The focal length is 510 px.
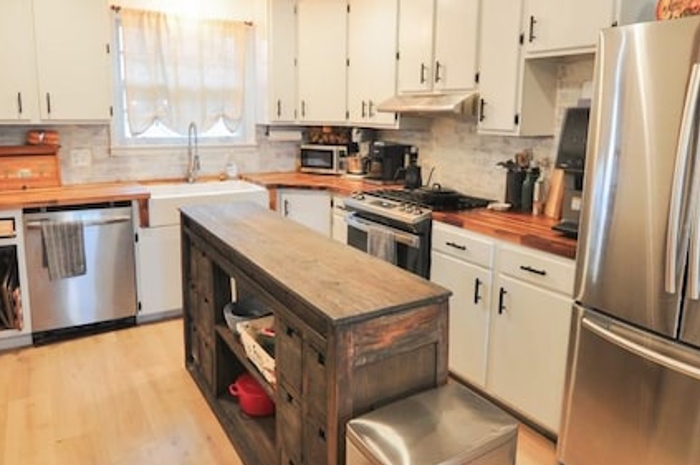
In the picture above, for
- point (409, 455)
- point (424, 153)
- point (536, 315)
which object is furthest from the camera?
point (424, 153)

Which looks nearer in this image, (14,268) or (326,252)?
(326,252)

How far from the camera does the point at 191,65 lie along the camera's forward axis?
413 cm

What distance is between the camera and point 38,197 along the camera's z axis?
10.7 feet

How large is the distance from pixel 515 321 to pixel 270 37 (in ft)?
9.79

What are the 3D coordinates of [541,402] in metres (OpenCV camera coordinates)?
(0.91, 0.80, 2.45)

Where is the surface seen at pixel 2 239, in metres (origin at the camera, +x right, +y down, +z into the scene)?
(-2.09, 0.03, 3.16)

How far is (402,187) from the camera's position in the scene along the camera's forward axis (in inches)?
150

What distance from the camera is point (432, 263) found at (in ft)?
9.69

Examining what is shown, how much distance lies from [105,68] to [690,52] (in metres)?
3.45

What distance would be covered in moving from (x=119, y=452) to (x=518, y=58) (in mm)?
2769

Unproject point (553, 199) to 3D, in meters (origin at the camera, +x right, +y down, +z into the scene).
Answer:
(1.15, -0.19, 2.84)

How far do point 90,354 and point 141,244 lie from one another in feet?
2.49

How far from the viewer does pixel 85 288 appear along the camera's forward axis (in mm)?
3450

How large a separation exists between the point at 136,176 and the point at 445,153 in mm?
2443

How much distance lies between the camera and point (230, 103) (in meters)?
4.34

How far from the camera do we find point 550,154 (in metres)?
2.96

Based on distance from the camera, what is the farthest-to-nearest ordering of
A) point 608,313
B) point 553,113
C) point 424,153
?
point 424,153 → point 553,113 → point 608,313

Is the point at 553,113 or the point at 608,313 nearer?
the point at 608,313

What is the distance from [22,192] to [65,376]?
1.28 m

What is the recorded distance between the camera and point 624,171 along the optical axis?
71.2 inches

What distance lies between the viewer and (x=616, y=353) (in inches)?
76.0

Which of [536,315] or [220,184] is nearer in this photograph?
[536,315]
